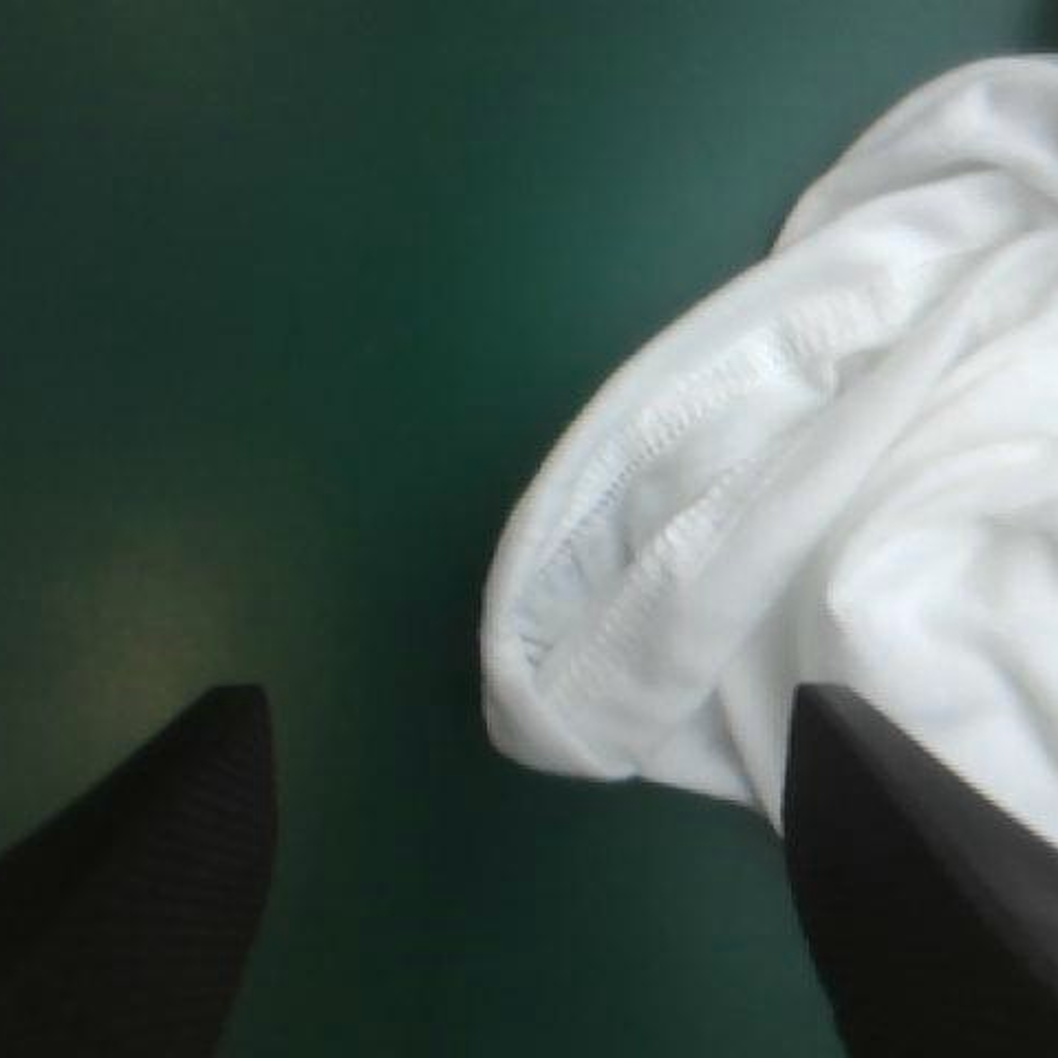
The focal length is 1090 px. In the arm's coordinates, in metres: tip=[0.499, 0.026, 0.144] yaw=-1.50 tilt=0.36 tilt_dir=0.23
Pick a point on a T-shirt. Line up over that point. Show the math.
T-shirt: pixel (891, 486)
Going straight down, the gripper lands at: (556, 680)
Offset right in the image: about 0.049 m
Offset up in the image: about 0.029 m
Image right, in the arm's axes = (cos(yaw), sin(yaw)) = (cos(-1.50), sin(-1.50)) = (0.071, -0.997)
Image up, in the arm's axes = (-sin(yaw), cos(yaw)) = (0.997, 0.071)
Move = offset right * image right + offset up * image up = 0.049 * (0.071, -0.997) + 0.029 * (0.997, 0.071) = (0.032, -0.047) m
Goal = tip + move = (0.499, 0.026) + (0.032, -0.047) = (0.531, -0.021) m
Length of the move = sqrt(0.032^2 + (-0.047)^2) = 0.057 m
Lined up to begin with (within 0.02 m)? 0.057 >= 0.02, so no
